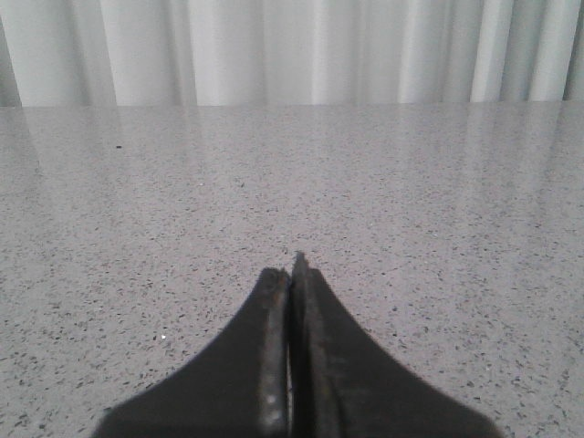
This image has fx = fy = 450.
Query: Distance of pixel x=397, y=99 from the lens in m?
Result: 0.689 m.
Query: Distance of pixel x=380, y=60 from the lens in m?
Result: 0.677 m.
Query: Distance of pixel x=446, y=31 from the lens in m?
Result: 0.656 m.
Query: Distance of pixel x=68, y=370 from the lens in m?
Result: 0.206 m.
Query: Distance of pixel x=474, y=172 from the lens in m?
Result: 0.410 m.
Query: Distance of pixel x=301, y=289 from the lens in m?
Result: 0.102 m.
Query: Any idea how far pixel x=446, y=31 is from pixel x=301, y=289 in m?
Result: 0.653 m.
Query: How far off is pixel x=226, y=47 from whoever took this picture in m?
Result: 0.666 m.
